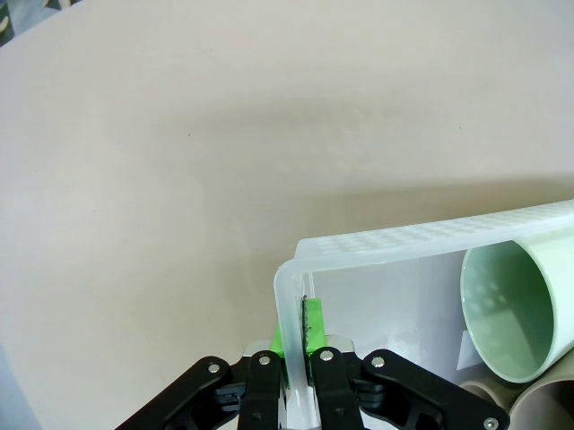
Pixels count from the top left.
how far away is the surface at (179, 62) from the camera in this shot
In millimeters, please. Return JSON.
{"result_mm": 197}
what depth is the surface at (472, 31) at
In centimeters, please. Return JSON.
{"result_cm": 17.2}
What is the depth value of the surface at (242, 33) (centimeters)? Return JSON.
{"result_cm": 18.9}
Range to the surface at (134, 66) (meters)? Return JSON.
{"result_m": 0.200}
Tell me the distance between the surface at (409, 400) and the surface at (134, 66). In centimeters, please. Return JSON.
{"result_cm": 25.1}
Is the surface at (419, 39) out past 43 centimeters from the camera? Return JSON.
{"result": false}
